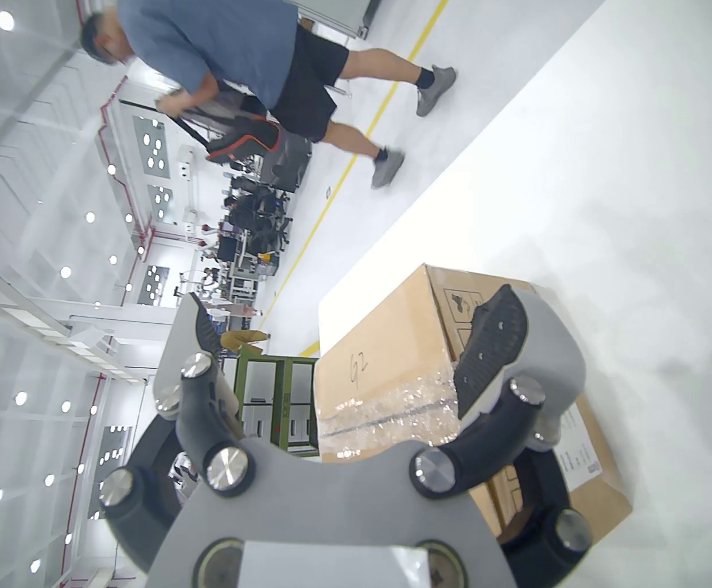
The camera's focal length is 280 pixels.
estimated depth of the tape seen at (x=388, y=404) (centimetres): 28.0
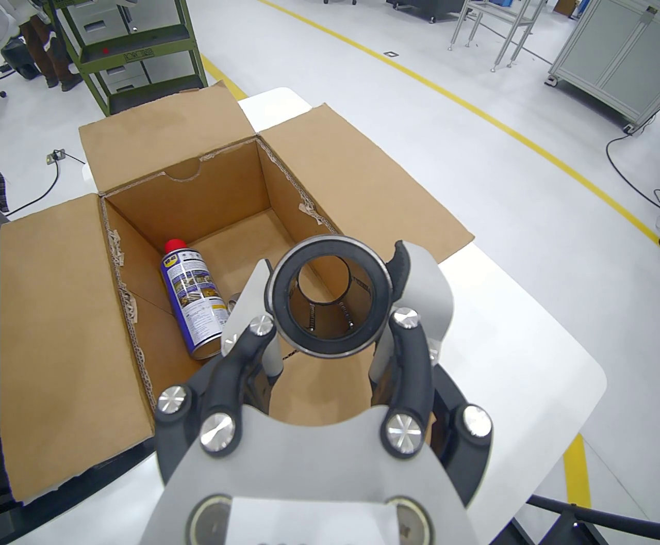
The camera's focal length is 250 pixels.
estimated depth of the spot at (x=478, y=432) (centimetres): 6.3
